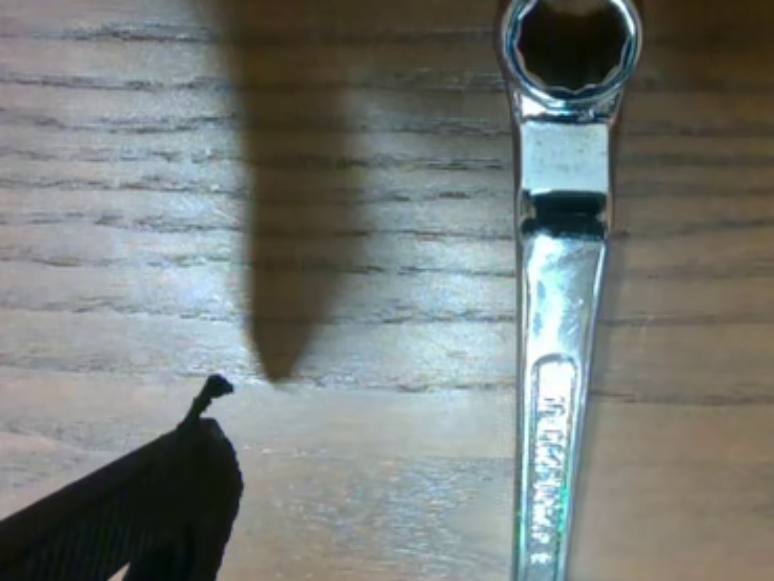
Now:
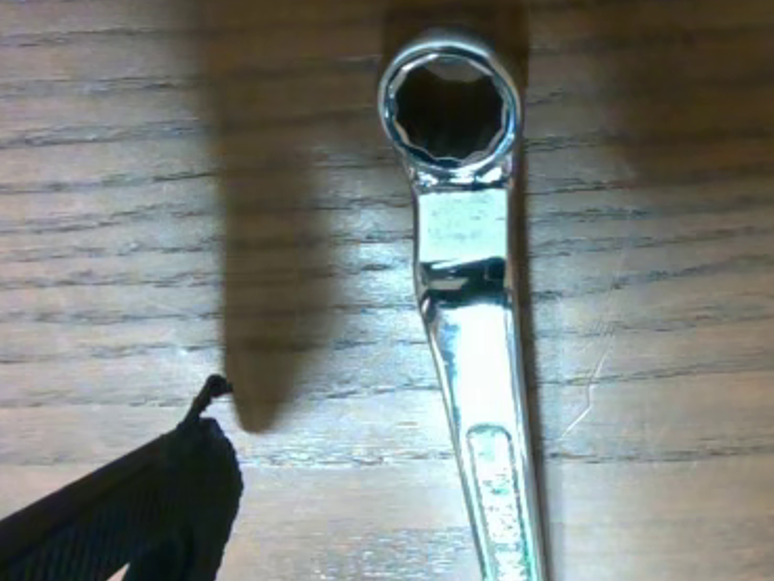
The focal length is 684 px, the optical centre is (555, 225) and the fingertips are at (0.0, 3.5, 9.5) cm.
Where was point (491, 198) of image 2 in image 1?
[595, 132]
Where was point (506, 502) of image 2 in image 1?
[557, 436]
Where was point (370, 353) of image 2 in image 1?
[433, 280]
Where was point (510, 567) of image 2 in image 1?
[546, 500]
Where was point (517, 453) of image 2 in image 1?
[578, 387]
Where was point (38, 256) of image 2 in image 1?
[108, 156]
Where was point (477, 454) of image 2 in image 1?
[538, 385]
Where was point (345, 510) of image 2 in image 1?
[380, 435]
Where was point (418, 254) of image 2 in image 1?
[520, 182]
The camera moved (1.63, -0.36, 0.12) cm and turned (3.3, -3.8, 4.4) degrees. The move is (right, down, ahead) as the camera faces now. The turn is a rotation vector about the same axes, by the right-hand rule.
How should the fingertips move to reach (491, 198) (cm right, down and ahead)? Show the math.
Same point in image 1: (595, 132)
Lens distortion: small
Corrected for the turn = (595, 132) rotated by (-3.3, 3.8, -4.4) degrees = (635, 167)
Disparity in x = 635 - 491 = 144 px
Pixels from centre = 635 - 555 = 80 px
Depth = (focal length × move right - pixels from centre × move ahead) / disparity = (684 × 1.63 - 80 × 0.12) / 144 = (1114.92 - 9.6) / 144 = 1105.32 / 144 = 7.7 cm
Right of the camera = (x - centre x) × depth / focal length = (491 - 555) × 7.7 / 684 = -0.7 cm
Down from the camera = (y - centre y) × depth / focal length = (198 - 225) × 7.7 / 684 = -0.3 cm
Offset = (right, down, depth) - fingertips = (-0.7, -0.3, 7.7) - (0.0, 3.5, 9.5) = (-0.7, -3.8, -1.8) cm
Between the fingers? no
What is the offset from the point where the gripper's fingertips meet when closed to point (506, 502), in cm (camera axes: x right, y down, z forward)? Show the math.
Same point in image 1: (557, 436)
Lens distortion: small
Corrected for the turn = (557, 436) rotated by (-3.3, 3.8, -4.4) degrees = (621, 478)
Disparity in x = 621 - 506 = 115 px
Pixels from centre = 621 - 555 = 66 px
Depth = (focal length × move right - pixels from centre × move ahead) / disparity = (684 × 1.63 - 66 × 0.12) / 115 = (1114.92 - 7.92) / 115 = 1107 / 115 = 9.6 cm
Right of the camera = (x - centre x) × depth / focal length = (506 - 555) × 9.6 / 684 = -0.7 cm
Down from the camera = (y - centre y) × depth / focal length = (502 - 225) × 9.6 / 684 = 3.9 cm
Offset = (right, down, depth) - fingertips = (-0.7, 3.9, 9.6) - (0.0, 3.5, 9.5) = (-0.7, 0.4, 0.1) cm
Between the fingers? yes
